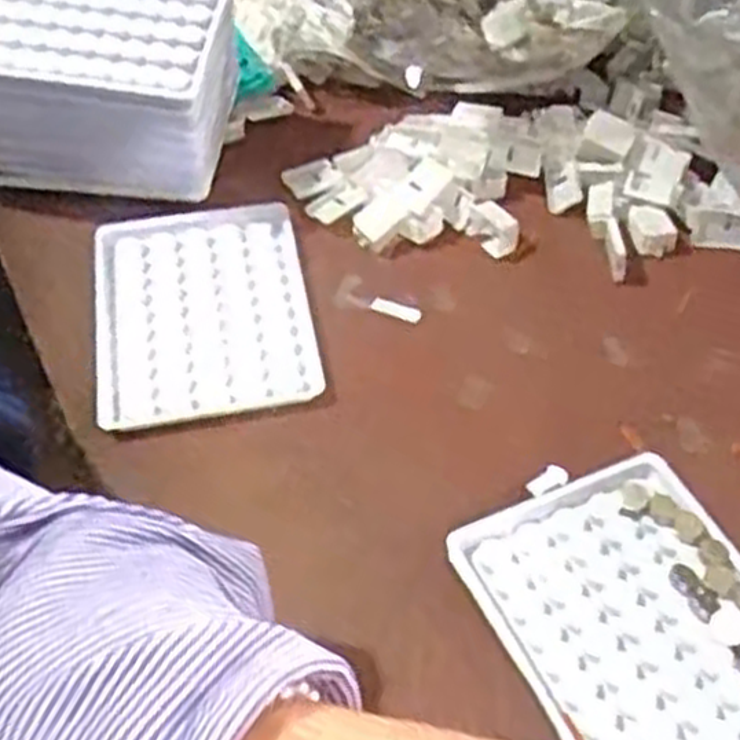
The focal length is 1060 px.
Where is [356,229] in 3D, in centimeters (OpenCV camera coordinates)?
(-0.6, -7.0, 52.0)

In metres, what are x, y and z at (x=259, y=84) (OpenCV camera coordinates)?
(-0.063, -0.164, 0.605)

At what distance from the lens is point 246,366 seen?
47.2cm

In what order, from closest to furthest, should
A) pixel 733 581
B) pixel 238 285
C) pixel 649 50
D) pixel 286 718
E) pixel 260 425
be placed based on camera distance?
1. pixel 286 718
2. pixel 733 581
3. pixel 260 425
4. pixel 238 285
5. pixel 649 50

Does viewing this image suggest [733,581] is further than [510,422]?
No

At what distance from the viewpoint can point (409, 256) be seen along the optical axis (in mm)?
515

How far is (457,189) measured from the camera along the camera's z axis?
20.88 inches

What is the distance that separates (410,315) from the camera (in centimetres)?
49.2

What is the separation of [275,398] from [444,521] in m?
0.097

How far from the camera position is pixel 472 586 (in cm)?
38.6

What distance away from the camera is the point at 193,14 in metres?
0.514

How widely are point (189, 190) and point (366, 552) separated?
0.222m

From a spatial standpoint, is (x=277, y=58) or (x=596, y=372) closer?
(x=596, y=372)

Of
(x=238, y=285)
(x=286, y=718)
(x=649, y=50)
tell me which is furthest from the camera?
(x=649, y=50)

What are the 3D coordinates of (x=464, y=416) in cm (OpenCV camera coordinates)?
(4.0, 1.9, 44.7)

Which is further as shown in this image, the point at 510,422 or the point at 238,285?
the point at 238,285

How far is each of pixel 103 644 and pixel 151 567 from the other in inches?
1.56

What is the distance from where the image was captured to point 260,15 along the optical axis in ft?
2.073

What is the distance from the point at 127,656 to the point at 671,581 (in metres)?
0.209

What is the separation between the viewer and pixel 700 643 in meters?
0.363

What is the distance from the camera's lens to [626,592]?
380 mm

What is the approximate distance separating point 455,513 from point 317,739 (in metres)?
0.170

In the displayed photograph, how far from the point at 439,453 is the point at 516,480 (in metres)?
0.033
